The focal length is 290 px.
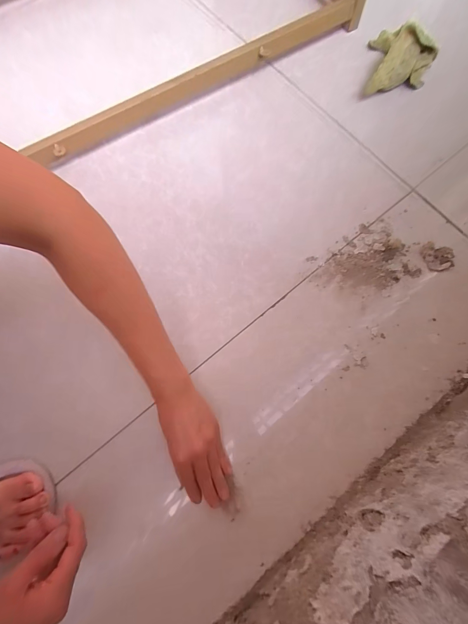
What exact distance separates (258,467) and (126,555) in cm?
20.0

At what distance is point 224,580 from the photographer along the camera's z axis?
0.344m

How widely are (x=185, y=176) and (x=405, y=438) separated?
0.511 meters

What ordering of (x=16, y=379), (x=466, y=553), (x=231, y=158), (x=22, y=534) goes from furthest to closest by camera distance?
(x=231, y=158)
(x=16, y=379)
(x=22, y=534)
(x=466, y=553)

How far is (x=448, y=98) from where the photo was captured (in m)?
0.537

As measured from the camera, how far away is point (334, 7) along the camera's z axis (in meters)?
0.534

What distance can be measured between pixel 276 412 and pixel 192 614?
0.250 meters

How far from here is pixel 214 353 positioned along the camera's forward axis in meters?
0.410

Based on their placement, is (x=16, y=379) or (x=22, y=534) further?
(x=16, y=379)

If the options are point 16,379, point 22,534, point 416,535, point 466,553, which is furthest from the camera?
point 16,379

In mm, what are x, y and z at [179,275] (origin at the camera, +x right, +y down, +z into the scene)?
(-84, -56, 440)

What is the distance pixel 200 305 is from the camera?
428mm

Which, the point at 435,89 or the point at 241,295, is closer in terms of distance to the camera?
the point at 241,295

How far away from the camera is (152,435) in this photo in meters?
0.385

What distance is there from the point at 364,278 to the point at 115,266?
35.3 centimetres

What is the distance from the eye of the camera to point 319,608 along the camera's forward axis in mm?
257

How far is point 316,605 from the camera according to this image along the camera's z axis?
0.262m

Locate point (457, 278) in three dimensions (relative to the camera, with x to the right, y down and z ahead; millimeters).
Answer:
(342, -51, 439)

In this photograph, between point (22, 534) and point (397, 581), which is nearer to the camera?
point (397, 581)

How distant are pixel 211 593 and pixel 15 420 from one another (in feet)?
1.112

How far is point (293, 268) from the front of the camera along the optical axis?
441 mm

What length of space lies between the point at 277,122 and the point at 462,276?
400 mm

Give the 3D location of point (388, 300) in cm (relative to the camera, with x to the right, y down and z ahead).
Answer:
(23.2, -1.7, 43.1)
